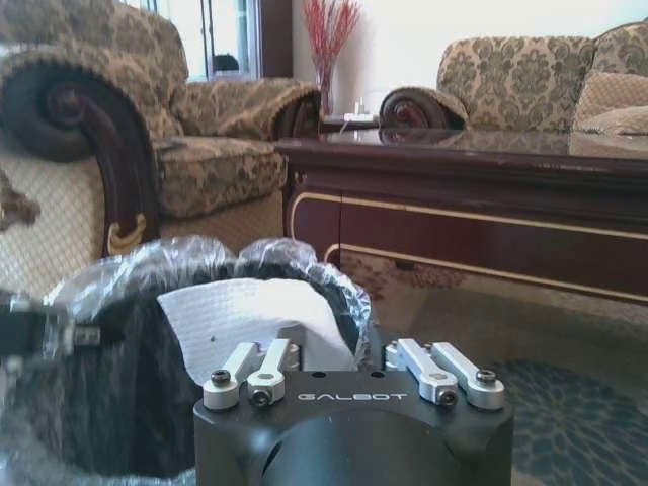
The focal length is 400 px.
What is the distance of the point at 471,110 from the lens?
2.226m

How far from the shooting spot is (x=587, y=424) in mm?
761

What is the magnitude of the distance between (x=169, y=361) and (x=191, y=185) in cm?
82.1

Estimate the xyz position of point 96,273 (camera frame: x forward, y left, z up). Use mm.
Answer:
(301, 170, -22)

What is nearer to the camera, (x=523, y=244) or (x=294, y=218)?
(x=523, y=244)

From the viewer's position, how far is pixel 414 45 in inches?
102.08

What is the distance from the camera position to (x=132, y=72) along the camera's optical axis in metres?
1.427

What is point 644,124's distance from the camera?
1.450 metres

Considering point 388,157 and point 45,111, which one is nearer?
point 388,157

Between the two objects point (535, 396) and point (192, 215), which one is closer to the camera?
point (535, 396)

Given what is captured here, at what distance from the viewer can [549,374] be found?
0.910 meters

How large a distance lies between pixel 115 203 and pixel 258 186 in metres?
0.487

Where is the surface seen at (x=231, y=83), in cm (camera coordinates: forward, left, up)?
(163.9, 36.2, 67.4)

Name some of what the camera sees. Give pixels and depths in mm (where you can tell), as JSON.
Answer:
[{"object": "dark glossy table", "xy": [456, 172], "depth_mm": 619}, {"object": "white paper tissue", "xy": [244, 309]}, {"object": "bin", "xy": [123, 385], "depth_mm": 299}]

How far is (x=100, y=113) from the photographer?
2.751ft

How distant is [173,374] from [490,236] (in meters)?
0.529

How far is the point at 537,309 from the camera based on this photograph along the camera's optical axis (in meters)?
1.207

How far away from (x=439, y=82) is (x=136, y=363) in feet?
7.935
